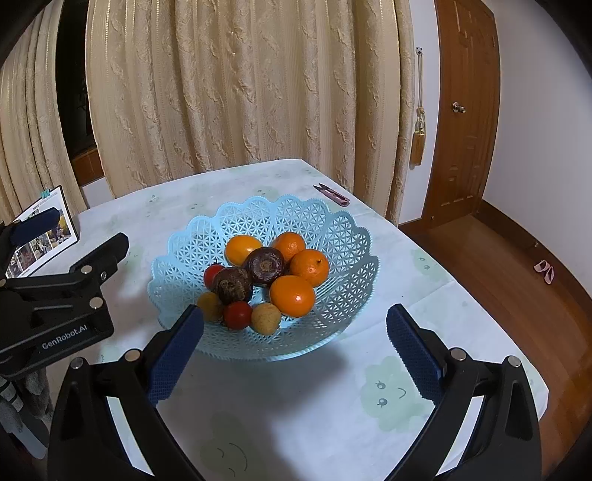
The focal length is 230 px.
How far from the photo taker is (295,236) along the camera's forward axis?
0.821ft

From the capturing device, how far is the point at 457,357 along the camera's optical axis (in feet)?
0.19

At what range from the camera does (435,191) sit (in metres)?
1.34

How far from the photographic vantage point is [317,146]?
2.561 feet

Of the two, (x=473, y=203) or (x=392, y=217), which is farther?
(x=473, y=203)

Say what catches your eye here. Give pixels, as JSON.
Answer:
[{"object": "basket", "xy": [266, 237]}]

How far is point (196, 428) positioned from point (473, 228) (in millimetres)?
2236

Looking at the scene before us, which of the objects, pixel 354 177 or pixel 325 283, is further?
pixel 354 177

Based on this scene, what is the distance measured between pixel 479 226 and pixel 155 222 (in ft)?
7.62

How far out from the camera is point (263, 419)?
0.13 meters

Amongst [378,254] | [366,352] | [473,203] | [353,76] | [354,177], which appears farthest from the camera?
[473,203]

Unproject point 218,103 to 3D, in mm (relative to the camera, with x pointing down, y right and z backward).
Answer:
(-461, -257, -636)

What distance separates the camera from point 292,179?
477mm

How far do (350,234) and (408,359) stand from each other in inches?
6.64

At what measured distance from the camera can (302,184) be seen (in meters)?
0.45

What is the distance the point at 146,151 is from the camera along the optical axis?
57.3cm

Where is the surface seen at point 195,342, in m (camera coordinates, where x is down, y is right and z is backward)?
(0.047, -0.047, -0.092)

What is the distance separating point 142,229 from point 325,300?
35.2 cm
